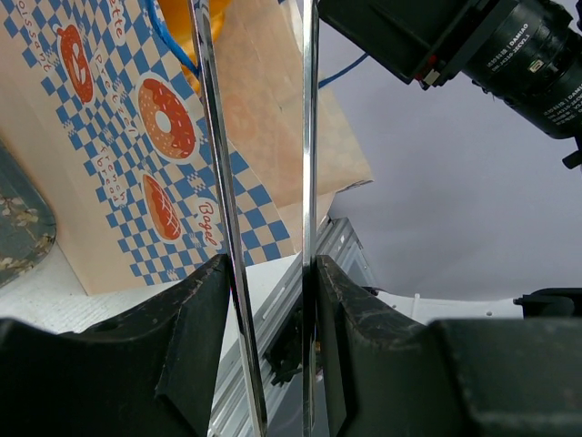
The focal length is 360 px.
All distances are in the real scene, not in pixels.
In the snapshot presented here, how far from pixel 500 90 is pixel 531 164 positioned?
0.44 metres

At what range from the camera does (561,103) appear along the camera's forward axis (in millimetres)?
239

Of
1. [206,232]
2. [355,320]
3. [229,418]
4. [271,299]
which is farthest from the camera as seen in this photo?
[271,299]

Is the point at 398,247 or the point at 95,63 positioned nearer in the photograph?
the point at 95,63

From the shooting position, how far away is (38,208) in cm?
35.1

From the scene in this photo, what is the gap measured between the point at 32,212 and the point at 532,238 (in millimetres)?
781

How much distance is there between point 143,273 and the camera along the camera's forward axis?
1.000 feet

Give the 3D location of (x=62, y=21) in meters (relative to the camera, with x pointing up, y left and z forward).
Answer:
(0.139, 0.154, 0.245)

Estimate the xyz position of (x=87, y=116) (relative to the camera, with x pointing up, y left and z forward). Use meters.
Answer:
(0.082, 0.152, 0.275)

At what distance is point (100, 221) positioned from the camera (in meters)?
0.31

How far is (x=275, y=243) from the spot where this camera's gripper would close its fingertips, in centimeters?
5.0

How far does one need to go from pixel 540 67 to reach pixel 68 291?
17.51 inches

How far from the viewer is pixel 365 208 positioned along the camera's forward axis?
78.9 centimetres

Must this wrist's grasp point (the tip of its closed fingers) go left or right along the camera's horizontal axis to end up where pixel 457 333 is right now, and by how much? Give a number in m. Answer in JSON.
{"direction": "right", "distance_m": 0.022}

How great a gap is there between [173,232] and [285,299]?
1.305 feet

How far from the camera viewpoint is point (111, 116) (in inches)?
9.86

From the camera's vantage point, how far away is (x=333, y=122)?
311mm

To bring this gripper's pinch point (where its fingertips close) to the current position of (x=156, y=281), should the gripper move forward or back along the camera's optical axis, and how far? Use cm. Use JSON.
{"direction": "forward", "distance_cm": 14.6}

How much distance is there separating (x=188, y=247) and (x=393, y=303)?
368 mm

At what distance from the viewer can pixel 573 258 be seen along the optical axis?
2.129ft

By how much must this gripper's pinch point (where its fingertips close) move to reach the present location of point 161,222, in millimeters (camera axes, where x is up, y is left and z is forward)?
(16, 84, 111)

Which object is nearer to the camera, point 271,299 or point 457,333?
point 457,333

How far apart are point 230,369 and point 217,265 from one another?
1.397 ft

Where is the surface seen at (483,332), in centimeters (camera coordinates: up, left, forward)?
(-1.0, -1.9, 3.3)

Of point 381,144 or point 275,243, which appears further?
point 381,144

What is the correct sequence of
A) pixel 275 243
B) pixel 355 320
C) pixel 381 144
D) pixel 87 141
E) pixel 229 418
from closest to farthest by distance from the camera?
pixel 355 320
pixel 275 243
pixel 87 141
pixel 229 418
pixel 381 144

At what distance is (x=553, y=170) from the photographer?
1.917 feet
